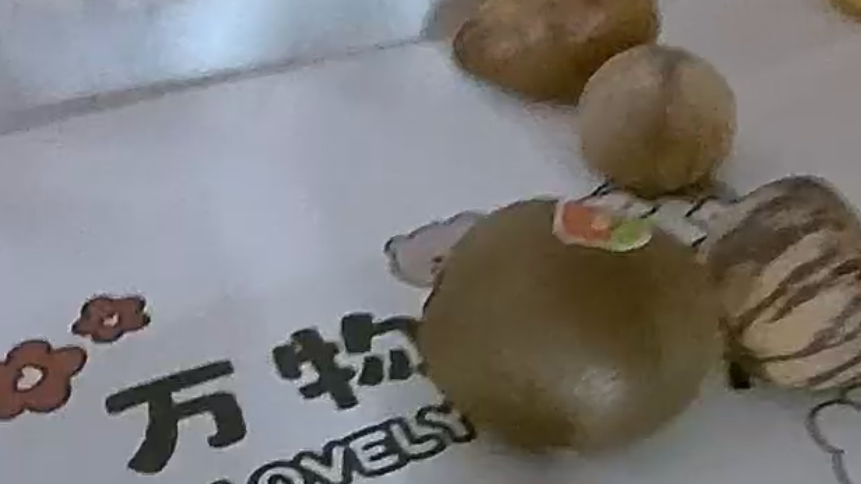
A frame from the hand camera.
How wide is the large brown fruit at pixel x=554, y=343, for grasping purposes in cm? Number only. 4.4
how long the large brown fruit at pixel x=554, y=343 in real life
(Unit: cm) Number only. 6.3
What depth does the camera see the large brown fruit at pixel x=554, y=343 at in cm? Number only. 21.2
